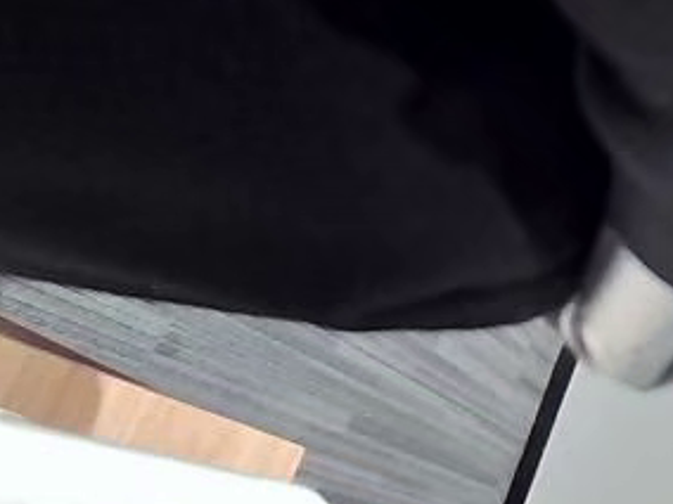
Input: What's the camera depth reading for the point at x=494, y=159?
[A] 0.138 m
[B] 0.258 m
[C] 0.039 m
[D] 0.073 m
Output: D
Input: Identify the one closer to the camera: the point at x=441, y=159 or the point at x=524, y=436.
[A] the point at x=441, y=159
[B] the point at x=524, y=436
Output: A
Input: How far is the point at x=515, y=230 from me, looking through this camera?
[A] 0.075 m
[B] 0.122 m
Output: A
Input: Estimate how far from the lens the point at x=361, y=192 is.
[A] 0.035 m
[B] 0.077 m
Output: B
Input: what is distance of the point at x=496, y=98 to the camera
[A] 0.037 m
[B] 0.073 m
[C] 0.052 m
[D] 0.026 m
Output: B
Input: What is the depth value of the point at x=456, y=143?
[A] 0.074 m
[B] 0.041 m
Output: A
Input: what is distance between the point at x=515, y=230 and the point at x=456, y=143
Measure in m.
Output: 0.011 m
